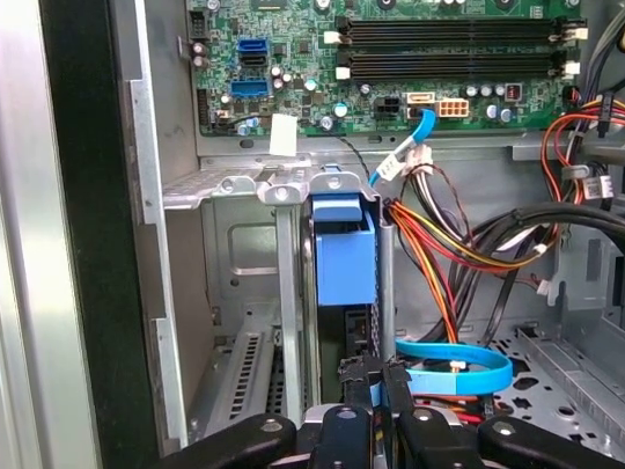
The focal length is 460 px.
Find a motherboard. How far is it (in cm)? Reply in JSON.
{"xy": [353, 28], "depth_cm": 27.9}
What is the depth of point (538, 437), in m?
0.10
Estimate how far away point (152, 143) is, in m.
0.14
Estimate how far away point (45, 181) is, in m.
0.14
